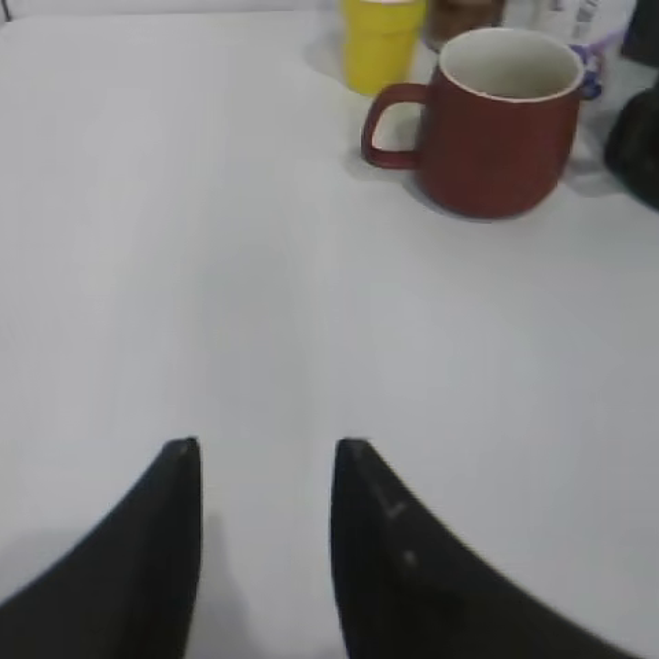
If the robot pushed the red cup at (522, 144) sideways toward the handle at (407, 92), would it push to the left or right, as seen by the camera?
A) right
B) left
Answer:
B) left
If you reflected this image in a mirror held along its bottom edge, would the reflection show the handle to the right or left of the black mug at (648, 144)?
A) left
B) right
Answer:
A) left
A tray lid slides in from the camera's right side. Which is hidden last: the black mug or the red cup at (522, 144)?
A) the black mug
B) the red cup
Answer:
B) the red cup
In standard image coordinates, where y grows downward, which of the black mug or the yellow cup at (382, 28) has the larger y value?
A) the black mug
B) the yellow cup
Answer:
A) the black mug
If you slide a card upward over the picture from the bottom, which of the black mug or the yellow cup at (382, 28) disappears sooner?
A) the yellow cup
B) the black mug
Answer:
B) the black mug
